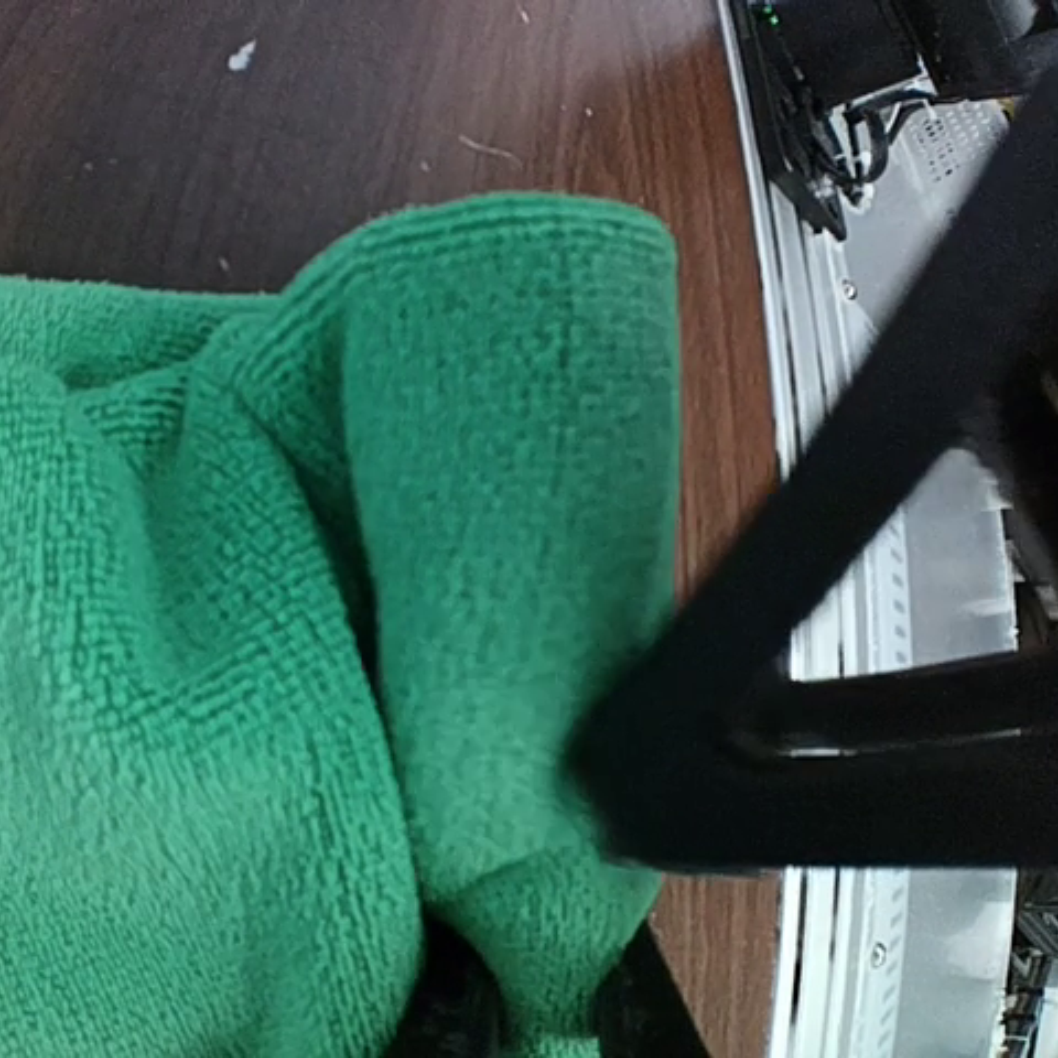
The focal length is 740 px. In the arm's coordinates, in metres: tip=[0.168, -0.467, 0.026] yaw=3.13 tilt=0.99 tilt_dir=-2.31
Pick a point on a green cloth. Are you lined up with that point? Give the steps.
Green cloth: at (228, 605)
Going straight down, the gripper lands at: (453, 909)
Gap right in the image ~ -0.047 m
Gap up in the image ~ 0.039 m
Image right, in the arm's axes = (cos(yaw), sin(yaw)) = (cos(3.13), sin(3.13)) = (-1.000, 0.012)
Image up, in the arm's axes = (-sin(yaw), cos(yaw)) = (-0.012, -1.000)
Move = gap right * image right + gap up * image up = -0.047 * (-1.000, 0.012) + 0.039 * (-0.012, -1.000) = (0.047, -0.040) m
Target = tip + move = (0.168, -0.467) + (0.047, -0.040) = (0.215, -0.507) m
Distance to move = sqrt(0.047**2 + (-0.040)**2) = 0.062 m
Lined up (within 0.02 m)? 0.062 >= 0.02, so no
